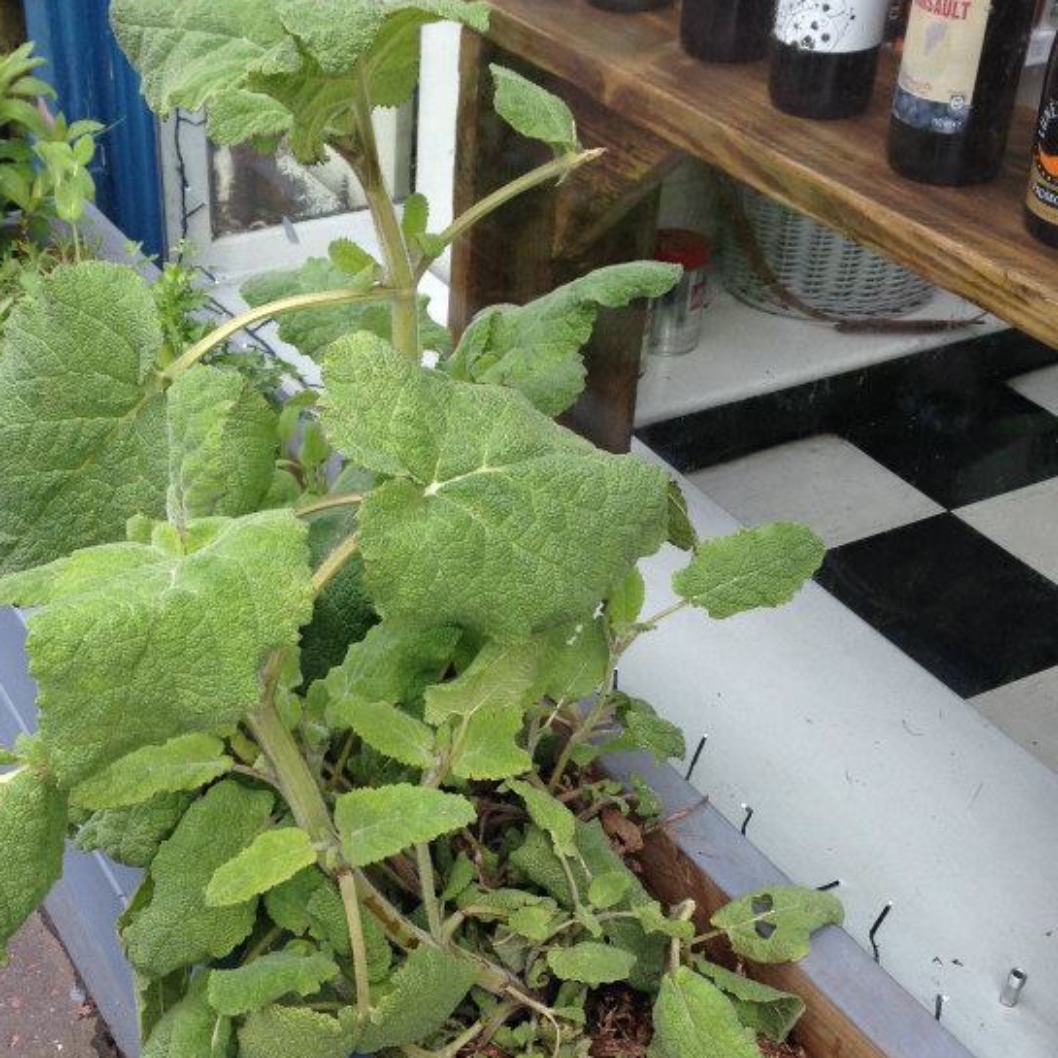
the spot at (1035, 738) z distance from camera: 2.10 m
dist the large sage leaf seen at (482, 497) to the green plant stem seen at (387, 226): 0.23 m
the large sage leaf seen at (482, 497) range from camera: 1.48 m
spatial distance the spot at (18, 1029) to the spot at (967, 1006): 0.89 m
farther from lens, the spot at (18, 1029) or the green plant stem seen at (387, 226): the spot at (18, 1029)
the spot at (18, 105) to the spot at (967, 1006) depth separation: 0.64 m
